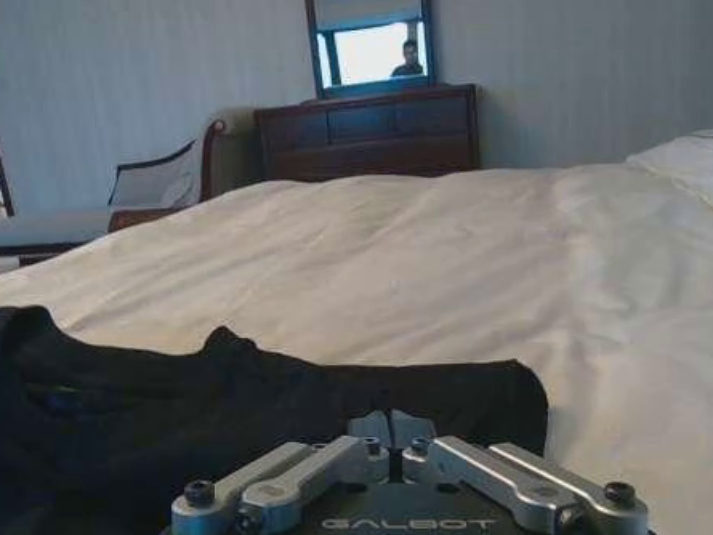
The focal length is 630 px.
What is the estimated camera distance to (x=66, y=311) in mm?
751

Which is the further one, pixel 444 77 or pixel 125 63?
pixel 125 63

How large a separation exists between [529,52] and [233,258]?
2.98 m

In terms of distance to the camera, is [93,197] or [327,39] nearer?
[327,39]

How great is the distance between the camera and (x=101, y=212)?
3.67 metres

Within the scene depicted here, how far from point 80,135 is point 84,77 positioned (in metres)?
0.37

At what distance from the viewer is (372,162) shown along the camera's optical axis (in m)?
3.29

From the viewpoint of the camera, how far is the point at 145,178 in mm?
3999

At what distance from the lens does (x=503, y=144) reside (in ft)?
11.76

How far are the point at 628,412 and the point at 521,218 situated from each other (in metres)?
0.61

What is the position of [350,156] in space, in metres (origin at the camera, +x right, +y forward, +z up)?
(-0.033, 3.307, 0.580)

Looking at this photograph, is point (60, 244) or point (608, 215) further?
point (60, 244)

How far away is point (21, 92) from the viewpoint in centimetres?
419.8

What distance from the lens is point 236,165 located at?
3448 mm

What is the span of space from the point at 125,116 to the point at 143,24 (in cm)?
57.6

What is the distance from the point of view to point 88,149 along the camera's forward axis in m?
4.19

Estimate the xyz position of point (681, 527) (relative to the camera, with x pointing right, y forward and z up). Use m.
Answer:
(0.156, 0.296, -0.125)

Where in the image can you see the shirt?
(172,393)
